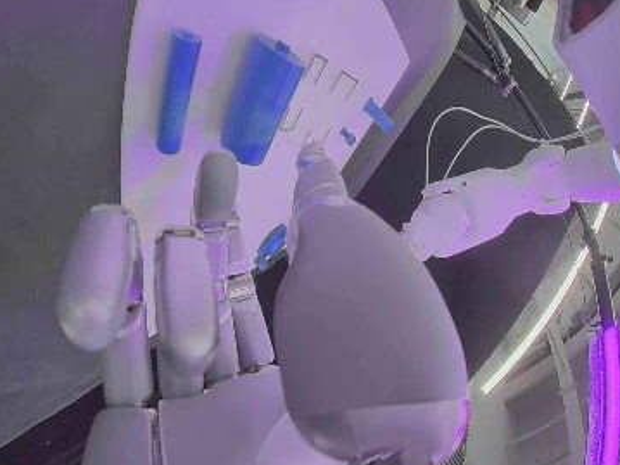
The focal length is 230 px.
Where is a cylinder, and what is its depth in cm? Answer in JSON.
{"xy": [270, 73], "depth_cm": 10.9}
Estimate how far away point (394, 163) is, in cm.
70.7
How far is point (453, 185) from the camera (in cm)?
38.4
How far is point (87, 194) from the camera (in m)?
0.10
